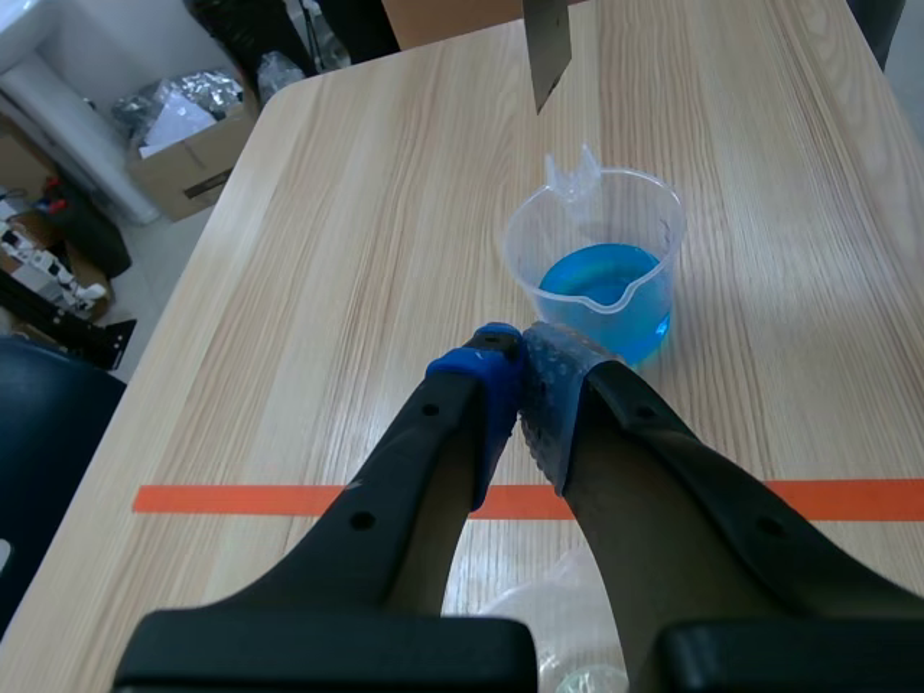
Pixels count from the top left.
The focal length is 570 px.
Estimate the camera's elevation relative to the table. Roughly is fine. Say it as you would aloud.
two hundred ninety-seven millimetres
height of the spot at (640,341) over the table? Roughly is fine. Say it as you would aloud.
twenty-four millimetres
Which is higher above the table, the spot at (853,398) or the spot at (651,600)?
the spot at (651,600)
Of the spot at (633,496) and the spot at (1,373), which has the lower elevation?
the spot at (1,373)
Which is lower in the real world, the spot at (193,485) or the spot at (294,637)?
the spot at (193,485)
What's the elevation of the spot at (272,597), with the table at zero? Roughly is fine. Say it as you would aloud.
two hundred forty-five millimetres
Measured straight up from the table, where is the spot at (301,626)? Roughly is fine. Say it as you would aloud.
two hundred fifty-four millimetres
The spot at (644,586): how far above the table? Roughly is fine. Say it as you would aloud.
two hundred six millimetres
